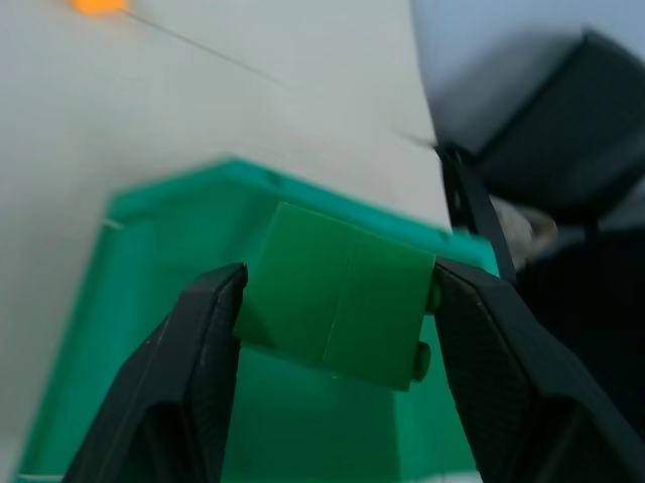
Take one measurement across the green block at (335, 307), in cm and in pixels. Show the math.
True span: about 3.3 cm
Edge pixels: (317, 367), (360, 228)
Apparent span = sqrt((360 - 317)^2 + (367 - 228)^2) = 145 px
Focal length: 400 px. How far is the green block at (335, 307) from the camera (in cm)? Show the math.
Distance = focal length * true span / apparent span = 400 * 3.3 / 145 = 9.1 cm
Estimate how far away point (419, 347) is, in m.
0.091
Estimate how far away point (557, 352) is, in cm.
6.1
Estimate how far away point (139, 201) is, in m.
0.146
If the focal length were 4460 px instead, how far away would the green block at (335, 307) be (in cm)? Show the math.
Distance = focal length * true span / apparent span = 4460 * 3.3 / 145 = 101.5 cm
